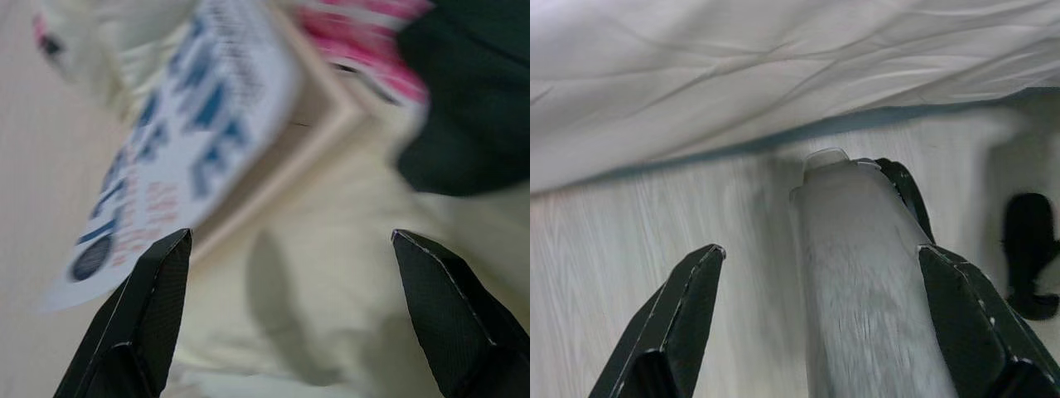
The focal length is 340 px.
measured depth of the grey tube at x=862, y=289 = 13 centimetres.
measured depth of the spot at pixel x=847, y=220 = 16 centimetres.
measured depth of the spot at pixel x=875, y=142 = 54 centimetres.
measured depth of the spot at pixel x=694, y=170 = 54 centimetres.
